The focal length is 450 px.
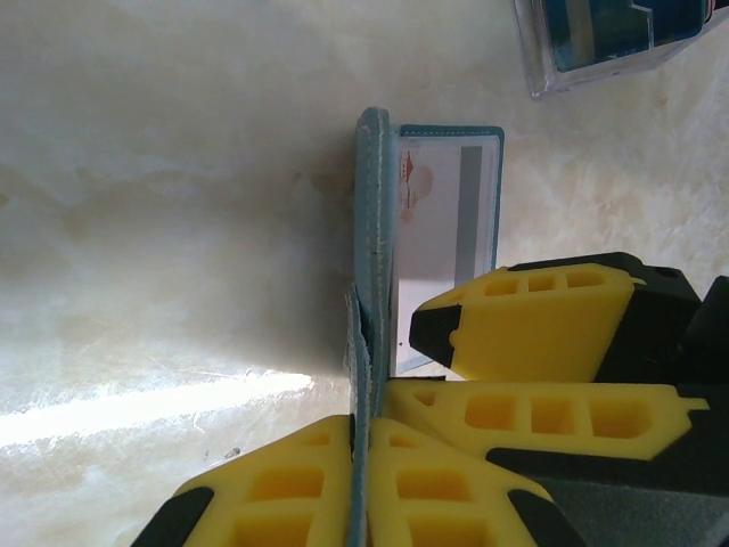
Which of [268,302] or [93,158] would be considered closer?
[93,158]

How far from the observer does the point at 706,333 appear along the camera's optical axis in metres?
0.117

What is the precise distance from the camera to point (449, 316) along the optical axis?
0.453ft

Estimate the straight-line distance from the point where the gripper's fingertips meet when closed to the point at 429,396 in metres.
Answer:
0.019

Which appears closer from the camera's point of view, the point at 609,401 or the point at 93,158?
the point at 609,401

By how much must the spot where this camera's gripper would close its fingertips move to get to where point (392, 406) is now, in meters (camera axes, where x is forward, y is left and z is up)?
(0.009, -0.007, 0.005)

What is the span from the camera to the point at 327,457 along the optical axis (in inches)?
2.84

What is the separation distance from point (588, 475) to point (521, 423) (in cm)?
1.6

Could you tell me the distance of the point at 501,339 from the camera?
0.447ft

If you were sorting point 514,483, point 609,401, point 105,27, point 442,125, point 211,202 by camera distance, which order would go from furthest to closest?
point 442,125, point 211,202, point 105,27, point 609,401, point 514,483

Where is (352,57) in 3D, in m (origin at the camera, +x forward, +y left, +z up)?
(0.153, 0.002, 0.075)

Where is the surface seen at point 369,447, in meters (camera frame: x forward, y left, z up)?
(0.076, -0.002, -0.029)

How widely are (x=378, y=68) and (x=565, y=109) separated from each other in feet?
0.412

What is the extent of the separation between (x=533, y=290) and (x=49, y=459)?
15.1cm

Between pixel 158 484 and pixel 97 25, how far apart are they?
0.447 feet

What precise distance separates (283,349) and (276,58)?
0.097m

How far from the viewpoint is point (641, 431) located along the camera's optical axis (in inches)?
3.20

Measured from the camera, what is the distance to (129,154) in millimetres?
120

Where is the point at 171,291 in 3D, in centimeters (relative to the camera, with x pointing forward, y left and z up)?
(13.5, 5.6, -0.4)

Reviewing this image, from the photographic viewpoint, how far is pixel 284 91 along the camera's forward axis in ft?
0.465

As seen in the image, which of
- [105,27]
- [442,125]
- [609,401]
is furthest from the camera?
[442,125]

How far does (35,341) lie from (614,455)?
0.136 meters

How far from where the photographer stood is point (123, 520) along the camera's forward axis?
14.3 cm

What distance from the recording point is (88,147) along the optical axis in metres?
0.114

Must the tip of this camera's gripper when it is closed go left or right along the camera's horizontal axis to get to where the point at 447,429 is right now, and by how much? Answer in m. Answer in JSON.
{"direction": "right", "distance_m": 0.017}

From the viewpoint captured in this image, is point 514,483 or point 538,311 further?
point 538,311

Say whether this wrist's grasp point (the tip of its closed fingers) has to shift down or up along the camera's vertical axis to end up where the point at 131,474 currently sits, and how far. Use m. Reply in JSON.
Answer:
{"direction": "down", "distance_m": 0.028}
